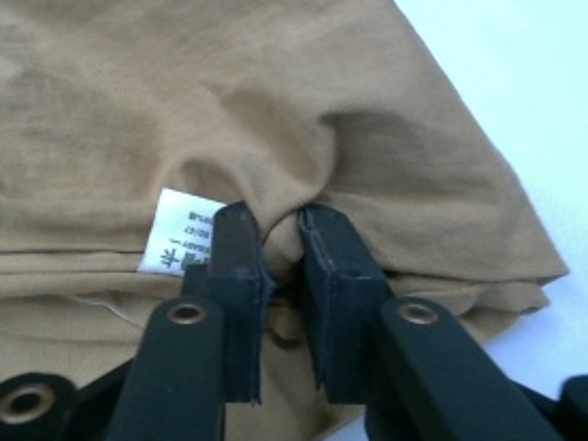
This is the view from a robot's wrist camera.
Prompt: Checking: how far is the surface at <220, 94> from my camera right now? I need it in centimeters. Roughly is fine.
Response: 10

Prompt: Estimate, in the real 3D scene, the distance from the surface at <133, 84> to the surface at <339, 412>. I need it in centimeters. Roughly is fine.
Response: 9

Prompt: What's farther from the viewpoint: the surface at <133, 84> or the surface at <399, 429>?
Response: surface at <133, 84>

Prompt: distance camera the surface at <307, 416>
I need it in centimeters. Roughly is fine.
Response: 9

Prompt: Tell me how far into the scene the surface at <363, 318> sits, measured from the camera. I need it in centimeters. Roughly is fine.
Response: 8

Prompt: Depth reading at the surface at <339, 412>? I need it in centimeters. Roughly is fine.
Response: 9

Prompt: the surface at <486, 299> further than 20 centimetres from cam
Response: No

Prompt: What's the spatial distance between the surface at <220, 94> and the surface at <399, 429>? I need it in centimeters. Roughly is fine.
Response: 8

